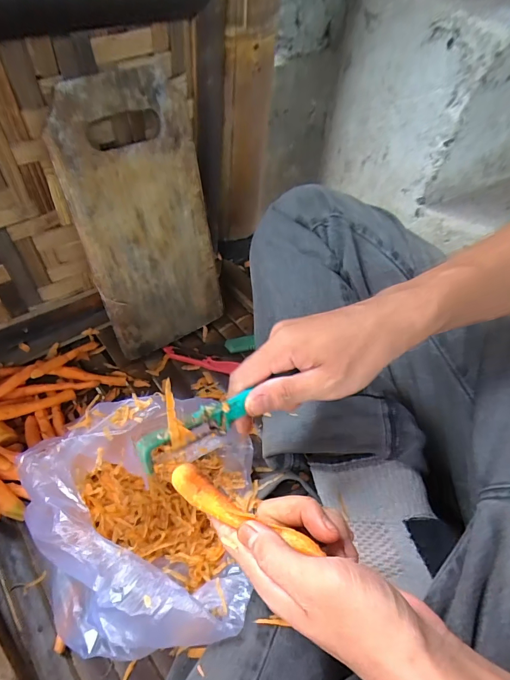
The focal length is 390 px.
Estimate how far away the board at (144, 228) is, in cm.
45.0
